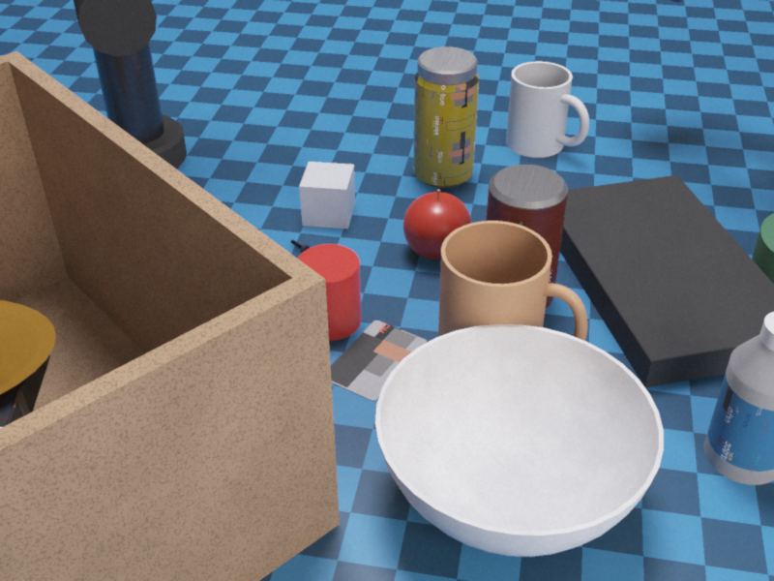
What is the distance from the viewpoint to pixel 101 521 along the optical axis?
0.501 m

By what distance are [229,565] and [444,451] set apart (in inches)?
7.34

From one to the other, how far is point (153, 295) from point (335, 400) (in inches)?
6.53

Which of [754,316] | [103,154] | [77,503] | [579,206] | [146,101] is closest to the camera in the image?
[77,503]

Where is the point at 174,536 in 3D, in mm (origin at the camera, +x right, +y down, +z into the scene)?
(-123, 143, 550)

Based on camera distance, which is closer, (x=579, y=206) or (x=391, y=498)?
(x=391, y=498)

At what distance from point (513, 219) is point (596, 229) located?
150mm

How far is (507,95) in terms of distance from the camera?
1172mm

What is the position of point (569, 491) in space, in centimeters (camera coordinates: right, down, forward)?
(13.2, 14.5, 68.4)

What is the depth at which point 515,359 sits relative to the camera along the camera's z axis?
0.727 metres

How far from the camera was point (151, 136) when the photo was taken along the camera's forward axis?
1.015 meters

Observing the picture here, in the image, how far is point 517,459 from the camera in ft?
2.326

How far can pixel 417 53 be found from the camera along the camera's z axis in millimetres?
1266

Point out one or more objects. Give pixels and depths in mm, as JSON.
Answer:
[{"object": "card", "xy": [372, 359], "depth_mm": 799}, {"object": "cylinder", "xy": [339, 286], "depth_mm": 784}]

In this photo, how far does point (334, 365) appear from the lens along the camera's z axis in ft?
2.606

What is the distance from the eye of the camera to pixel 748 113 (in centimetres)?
113.1

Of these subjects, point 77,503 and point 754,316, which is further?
point 754,316

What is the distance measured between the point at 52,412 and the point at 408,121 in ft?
2.431
